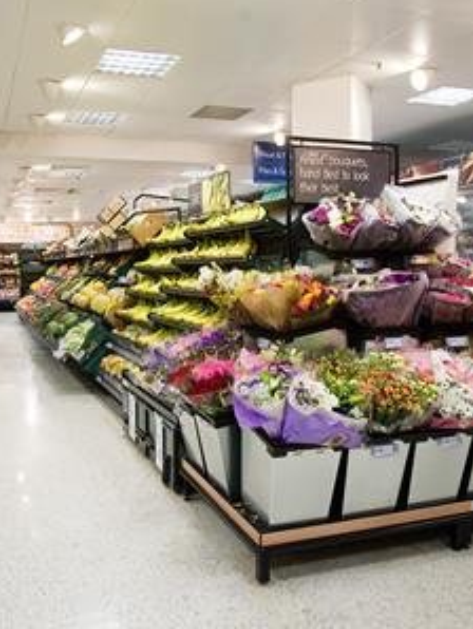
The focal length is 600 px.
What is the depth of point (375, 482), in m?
2.727
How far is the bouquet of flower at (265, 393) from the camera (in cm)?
258.4
